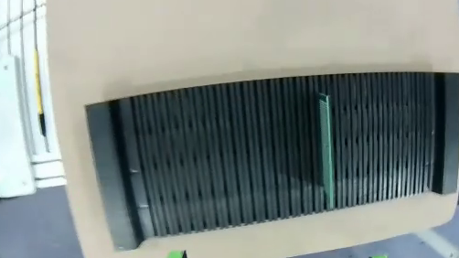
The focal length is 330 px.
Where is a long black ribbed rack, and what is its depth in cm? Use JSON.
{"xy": [254, 162], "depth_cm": 39.4}
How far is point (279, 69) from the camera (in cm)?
39.3
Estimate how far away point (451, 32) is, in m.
0.424
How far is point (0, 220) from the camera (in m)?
1.154
